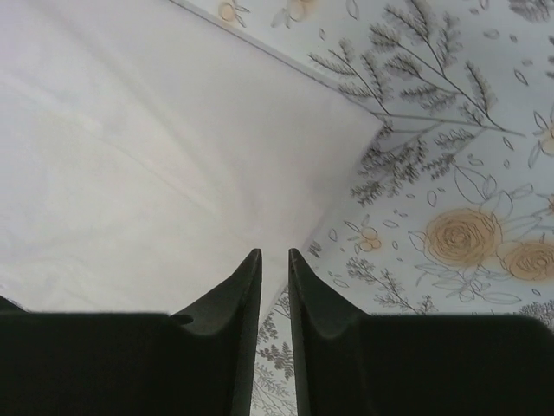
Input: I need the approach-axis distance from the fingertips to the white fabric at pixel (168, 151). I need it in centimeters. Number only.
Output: 9.3
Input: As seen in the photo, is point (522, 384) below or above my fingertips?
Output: below
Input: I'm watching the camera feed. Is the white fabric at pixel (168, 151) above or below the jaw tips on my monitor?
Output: above
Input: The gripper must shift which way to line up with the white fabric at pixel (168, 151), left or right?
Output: left
